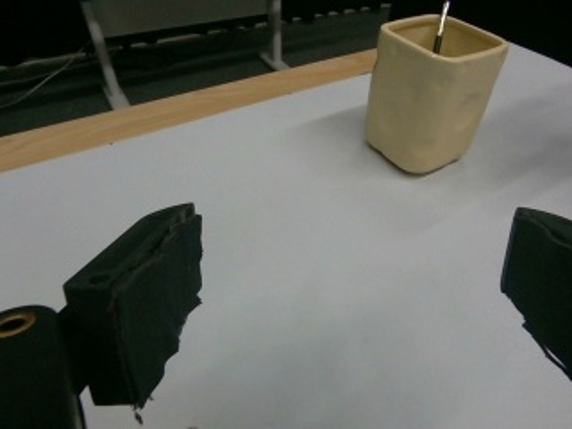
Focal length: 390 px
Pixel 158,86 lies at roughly one thousand seven hundred fifty-four millimetres from the camera.
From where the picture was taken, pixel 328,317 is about two hundred forty-six millimetres away.
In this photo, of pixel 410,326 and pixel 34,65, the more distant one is pixel 34,65.
